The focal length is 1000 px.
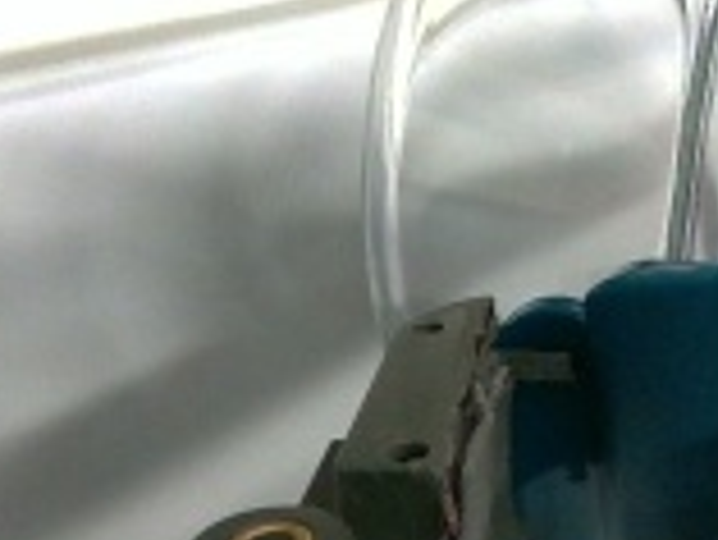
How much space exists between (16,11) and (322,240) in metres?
0.076

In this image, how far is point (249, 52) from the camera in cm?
26.5

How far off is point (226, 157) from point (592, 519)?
15.9cm

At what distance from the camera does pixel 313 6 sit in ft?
0.916

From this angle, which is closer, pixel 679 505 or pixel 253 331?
pixel 679 505

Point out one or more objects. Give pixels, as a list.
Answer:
- clear bowl [564,57]

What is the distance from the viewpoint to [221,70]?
10.12 inches

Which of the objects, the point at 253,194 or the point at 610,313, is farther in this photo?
the point at 253,194

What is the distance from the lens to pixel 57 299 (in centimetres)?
20.5

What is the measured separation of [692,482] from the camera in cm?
8.9

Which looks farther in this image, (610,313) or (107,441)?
(107,441)

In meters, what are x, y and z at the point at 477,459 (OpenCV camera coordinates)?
(0.010, 0.016, 0.083)

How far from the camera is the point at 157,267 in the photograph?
0.218 metres

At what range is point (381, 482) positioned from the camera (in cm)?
7.4

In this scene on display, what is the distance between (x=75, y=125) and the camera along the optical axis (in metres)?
0.229

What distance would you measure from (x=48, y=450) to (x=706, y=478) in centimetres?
13.1

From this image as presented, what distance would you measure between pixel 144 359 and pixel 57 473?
29 millimetres

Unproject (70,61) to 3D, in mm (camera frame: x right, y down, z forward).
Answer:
(-59, -44, 233)
